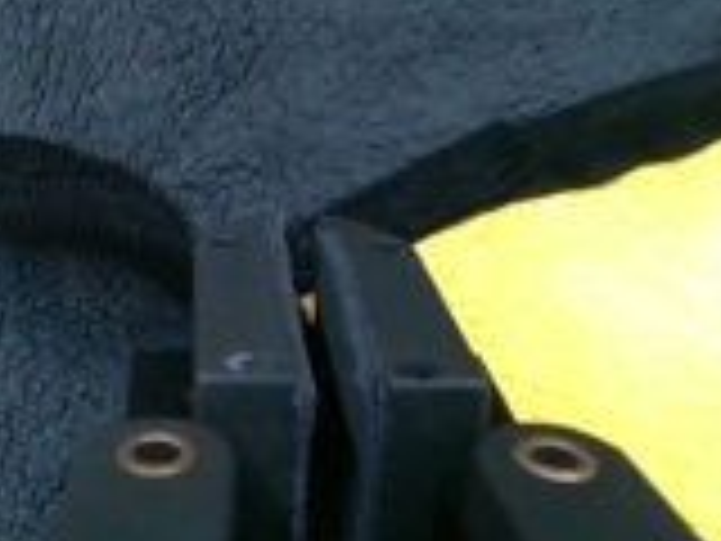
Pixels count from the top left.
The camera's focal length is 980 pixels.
Query: Looking at this photo, what's the depth of the surface at (x=187, y=435) (cm)?
Result: 7.0 centimetres
Query: How far from the camera would you say the surface at (x=407, y=200) is (cm)?
Result: 10.2 centimetres
Query: Where along the depth axis is the surface at (x=105, y=353), counting from the camera (cm)?
Result: 11.2 centimetres
Query: How far into the scene is the surface at (x=286, y=60), counting from the camera (cm)?
Result: 13.5 centimetres
